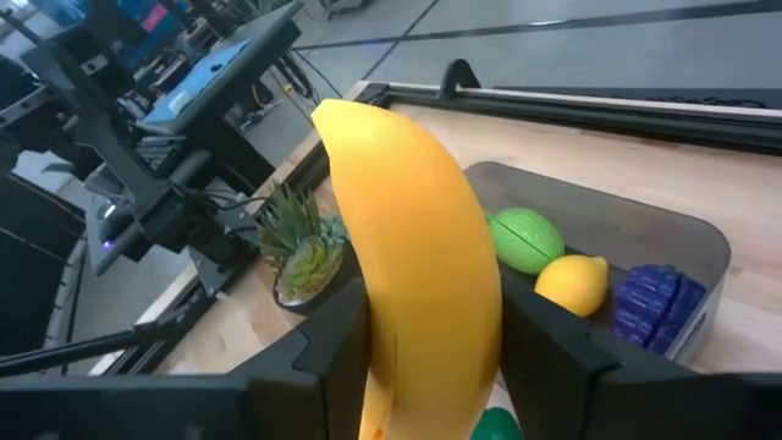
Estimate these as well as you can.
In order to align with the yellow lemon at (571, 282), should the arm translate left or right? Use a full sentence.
To grasp the yellow lemon at (571, 282), the jaws have to slide right.
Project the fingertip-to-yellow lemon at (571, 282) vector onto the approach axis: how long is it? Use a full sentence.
Looking down the gripper's axis, the fingertips are behind the yellow lemon at (571, 282) by 148 millimetres.
